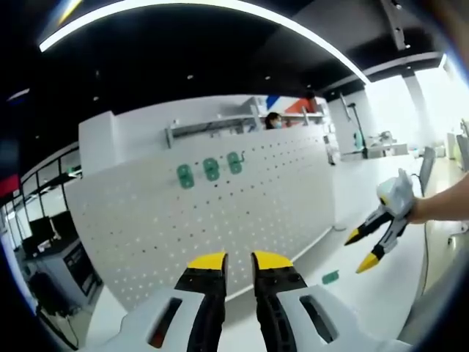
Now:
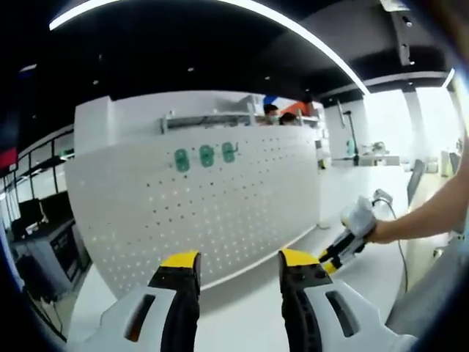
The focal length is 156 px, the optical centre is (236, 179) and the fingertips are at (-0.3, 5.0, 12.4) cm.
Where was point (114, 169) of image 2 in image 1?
[117, 191]
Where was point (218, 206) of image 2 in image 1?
[228, 220]
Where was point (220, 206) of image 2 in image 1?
[230, 220]
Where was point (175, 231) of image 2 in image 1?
[185, 249]
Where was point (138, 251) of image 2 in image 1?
[149, 271]
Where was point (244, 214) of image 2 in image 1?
[256, 226]
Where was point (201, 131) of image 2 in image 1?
[205, 140]
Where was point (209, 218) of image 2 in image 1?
[221, 233]
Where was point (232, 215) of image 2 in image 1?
[244, 228]
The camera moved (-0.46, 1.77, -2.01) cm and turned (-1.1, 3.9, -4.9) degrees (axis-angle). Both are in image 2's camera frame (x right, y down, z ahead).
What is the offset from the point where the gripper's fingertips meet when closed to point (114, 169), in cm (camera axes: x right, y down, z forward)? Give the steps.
Same point in image 1: (117, 191)
Lens distortion: large, but it has little effect on this depth
With the camera's turn undone = (117, 191) rotated by (1.1, -3.9, 4.9) degrees = (99, 177)
Shift in x = 99 - 114 = -15 px
Pixels from centre = 99 - 236 = -137 px
Depth = (focal length * move right - pixels from centre * move ahead) / shift = (156 * (-0.46) - (-137) * (-2.01)) / (-15) = (-71.76 - 275.37) / (-15) = -347.13 / (-15) = 23.1 cm
Right of the camera ≈ -23.4 cm
Down from the camera ≈ -1.8 cm
Offset = (right, down, depth) - fingertips = (-23.4, -1.8, 23.1) - (-0.3, 5.0, 12.4) = (-23.1, -6.8, 10.7) cm
If I closed now, would that point be between the fingertips? no
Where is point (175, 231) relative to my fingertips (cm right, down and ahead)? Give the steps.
Same point in image 1: (185, 249)
Lens distortion: too large to triangulate
Estimated depth ≈ 28.8 cm
Right of the camera ≈ -12.5 cm
Down from the camera ≈ 10.6 cm
Offset = (right, down, depth) - fingertips = (-12.5, 10.6, 28.8) - (-0.3, 5.0, 12.4) = (-12.2, 5.6, 16.4) cm
If I closed now, would that point be between the fingertips? no
